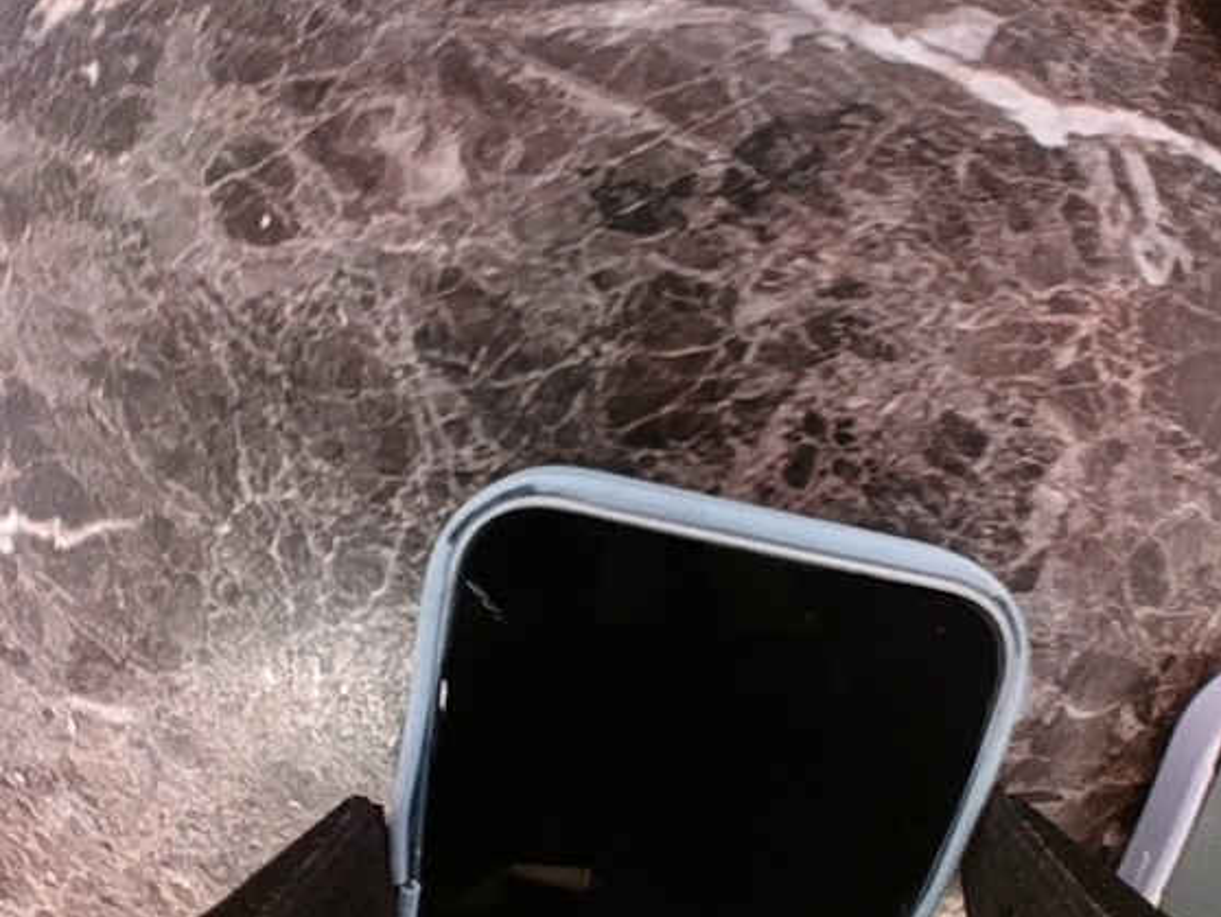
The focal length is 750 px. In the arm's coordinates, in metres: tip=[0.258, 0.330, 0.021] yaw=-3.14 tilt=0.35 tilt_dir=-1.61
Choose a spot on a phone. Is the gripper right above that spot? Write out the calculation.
Phone: pixel (707, 734)
Going straight down, the gripper lands at: (682, 849)
Gap right in the picture ≈ 0.003 m
Gap up in the picture ≈ 0.018 m
Picture right, in the arm's axes = (cos(yaw), sin(yaw)) = (cos(-3.14), sin(-3.14)) = (-1.000, -0.002)
Picture up, in the arm's axes = (-sin(yaw), cos(yaw)) = (0.002, -1.000)
Move = gap right · picture right + gap up · picture up = 0.003 · (-1.000, -0.002) + 0.018 · (0.002, -1.000) = (-0.003, -0.018) m
Target = tip + move = (0.258, 0.330) + (-0.003, -0.018) = (0.255, 0.312) m
Distance to move = √((-0.003)² + (-0.018)²) = 0.018 m
Lined up (within 0.02 m)? 0.018 < 0.02, so yes
